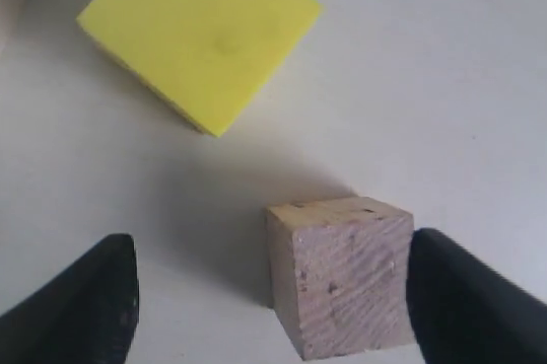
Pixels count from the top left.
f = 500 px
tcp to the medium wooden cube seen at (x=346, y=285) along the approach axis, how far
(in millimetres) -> 54 mm.
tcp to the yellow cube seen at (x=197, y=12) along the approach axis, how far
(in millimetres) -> 71 mm.
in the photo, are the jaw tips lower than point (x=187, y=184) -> Yes.
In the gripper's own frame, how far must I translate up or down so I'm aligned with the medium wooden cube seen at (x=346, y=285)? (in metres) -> Down 0.046 m.
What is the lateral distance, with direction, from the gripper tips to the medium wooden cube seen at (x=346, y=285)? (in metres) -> Right 0.029 m.
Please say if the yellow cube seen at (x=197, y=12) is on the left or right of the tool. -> Left.
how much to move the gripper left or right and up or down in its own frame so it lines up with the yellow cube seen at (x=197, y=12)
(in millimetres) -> Left 24 mm, then up 51 mm.
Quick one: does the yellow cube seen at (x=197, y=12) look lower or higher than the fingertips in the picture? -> Higher.
